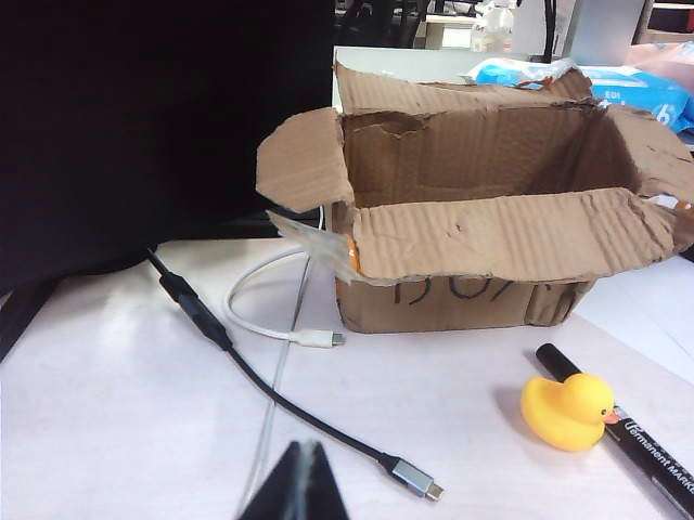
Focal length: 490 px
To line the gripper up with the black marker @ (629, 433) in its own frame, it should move 0.165 meters right and 0.145 meters down.
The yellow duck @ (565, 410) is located 0.229 meters from the end effector's fingertips.
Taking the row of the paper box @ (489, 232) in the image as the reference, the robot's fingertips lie below it.
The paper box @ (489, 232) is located 0.196 meters from the end effector's fingertips.
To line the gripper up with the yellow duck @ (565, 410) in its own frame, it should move 0.126 meters right and 0.130 meters down.
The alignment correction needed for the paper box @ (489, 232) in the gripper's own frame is 0.079 meters right and 0.035 meters down.
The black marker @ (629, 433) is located 0.259 meters from the end effector's fingertips.
